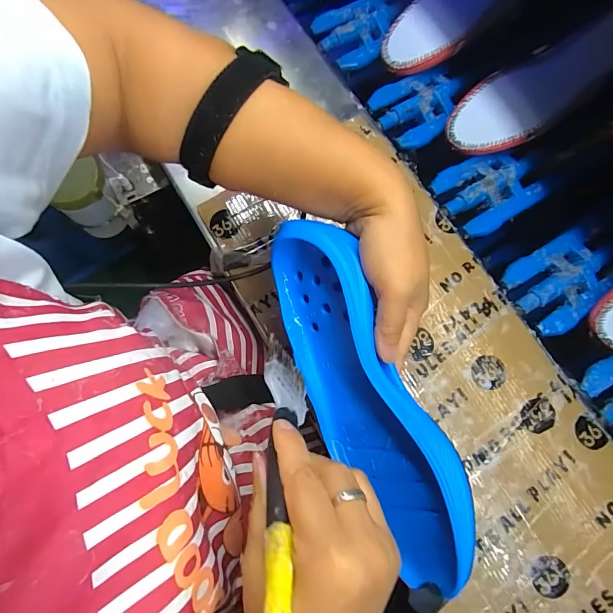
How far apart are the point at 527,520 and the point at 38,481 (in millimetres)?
390

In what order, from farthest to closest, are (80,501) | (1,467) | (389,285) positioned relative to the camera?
1. (389,285)
2. (80,501)
3. (1,467)

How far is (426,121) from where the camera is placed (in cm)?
49.6

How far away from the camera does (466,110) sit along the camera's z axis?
18.64 inches

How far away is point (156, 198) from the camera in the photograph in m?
0.524

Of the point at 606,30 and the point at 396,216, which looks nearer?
the point at 396,216

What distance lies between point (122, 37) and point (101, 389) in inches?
7.28

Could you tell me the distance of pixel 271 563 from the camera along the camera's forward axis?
16.7cm

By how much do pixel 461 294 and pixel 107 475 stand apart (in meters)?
0.352

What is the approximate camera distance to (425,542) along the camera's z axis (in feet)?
0.838

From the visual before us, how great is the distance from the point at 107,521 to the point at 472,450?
12.62 inches

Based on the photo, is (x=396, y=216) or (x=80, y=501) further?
(x=396, y=216)

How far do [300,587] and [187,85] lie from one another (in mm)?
255

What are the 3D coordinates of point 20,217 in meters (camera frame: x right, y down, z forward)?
(-0.145, -0.045, 0.197)

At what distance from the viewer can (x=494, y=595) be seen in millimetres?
340

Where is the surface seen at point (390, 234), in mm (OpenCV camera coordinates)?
(52, -45, 239)

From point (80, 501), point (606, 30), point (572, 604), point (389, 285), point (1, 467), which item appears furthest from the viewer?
point (606, 30)

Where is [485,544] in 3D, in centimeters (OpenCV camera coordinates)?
(16.2, 21.5, 35.0)

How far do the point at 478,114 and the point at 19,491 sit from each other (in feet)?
1.789

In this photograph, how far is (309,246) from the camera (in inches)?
10.31

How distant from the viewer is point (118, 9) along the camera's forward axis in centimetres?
21.2

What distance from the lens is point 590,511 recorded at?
354 mm

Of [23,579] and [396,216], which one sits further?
[396,216]
